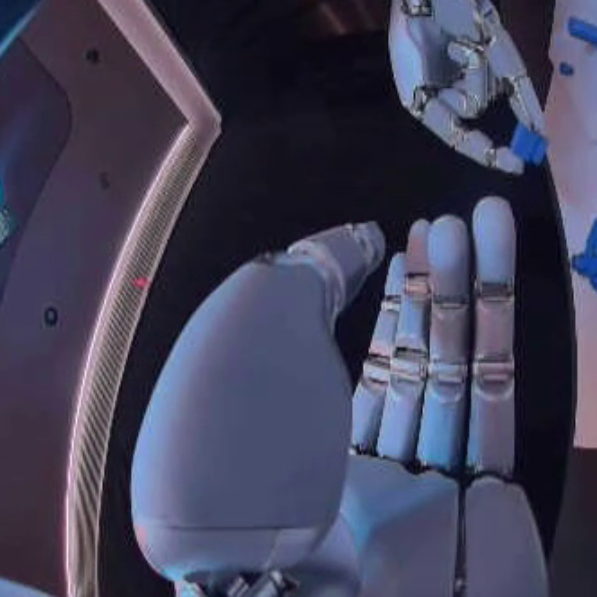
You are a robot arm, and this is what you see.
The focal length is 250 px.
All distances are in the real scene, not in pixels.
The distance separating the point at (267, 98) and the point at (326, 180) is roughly 0.97 m.
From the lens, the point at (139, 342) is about 1.14 m away.
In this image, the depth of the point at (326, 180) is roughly 1.00 m.
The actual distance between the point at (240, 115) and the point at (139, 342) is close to 1.37 m.
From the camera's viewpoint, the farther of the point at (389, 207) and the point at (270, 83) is the point at (270, 83).
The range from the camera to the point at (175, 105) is 1.42 m.
